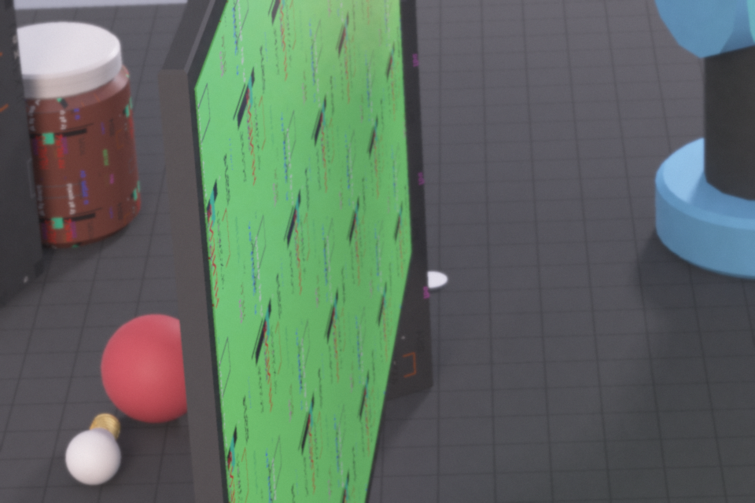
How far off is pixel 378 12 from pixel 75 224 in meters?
0.414

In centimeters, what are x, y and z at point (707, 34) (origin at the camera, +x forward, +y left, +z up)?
(151.4, -16.9, 11.2)

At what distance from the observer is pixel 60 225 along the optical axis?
161.7 centimetres

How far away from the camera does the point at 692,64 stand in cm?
181.5

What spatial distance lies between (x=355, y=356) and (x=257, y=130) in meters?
0.276

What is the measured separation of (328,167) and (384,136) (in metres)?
0.198

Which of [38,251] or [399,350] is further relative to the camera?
[38,251]

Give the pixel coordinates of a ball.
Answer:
(146, 369)

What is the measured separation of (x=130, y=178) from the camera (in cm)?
163.6

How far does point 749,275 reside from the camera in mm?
1554

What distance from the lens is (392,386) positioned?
145.8cm

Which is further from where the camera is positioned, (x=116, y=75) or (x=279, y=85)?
(x=116, y=75)

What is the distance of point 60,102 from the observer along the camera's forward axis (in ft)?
5.213

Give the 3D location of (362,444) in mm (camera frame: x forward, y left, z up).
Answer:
(1189, 6, -78)

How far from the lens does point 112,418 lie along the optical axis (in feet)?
4.663

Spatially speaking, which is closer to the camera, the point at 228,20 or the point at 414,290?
the point at 228,20

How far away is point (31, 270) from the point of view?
1.591 m

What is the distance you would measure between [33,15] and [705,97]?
552 mm
